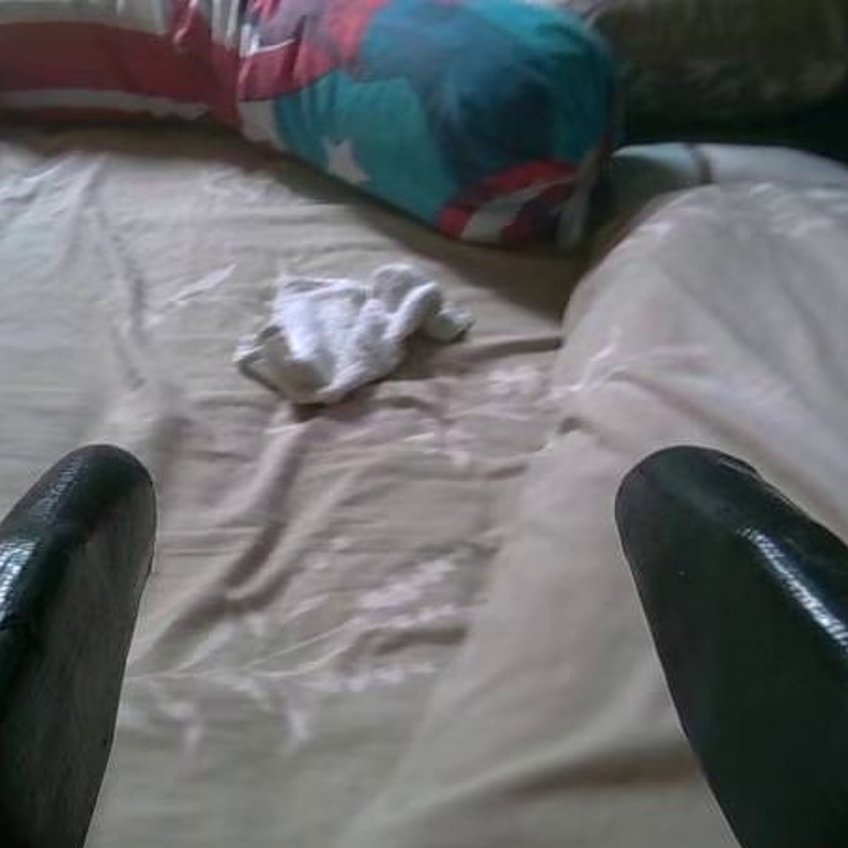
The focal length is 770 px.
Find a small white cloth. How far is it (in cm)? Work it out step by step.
Location: (335, 337)
Endpoints: (246, 373), (430, 278)
Apparent size = sqrt((430 - 246)^2 + (373 - 278)^2) = 207 px
True size: about 17.5 cm
Distance from the camera = focal length * true size / apparent size = 770 * 17.5 / 207 = 65.1 cm
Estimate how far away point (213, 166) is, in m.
0.878
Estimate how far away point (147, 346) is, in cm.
65.8
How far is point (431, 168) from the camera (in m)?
0.681
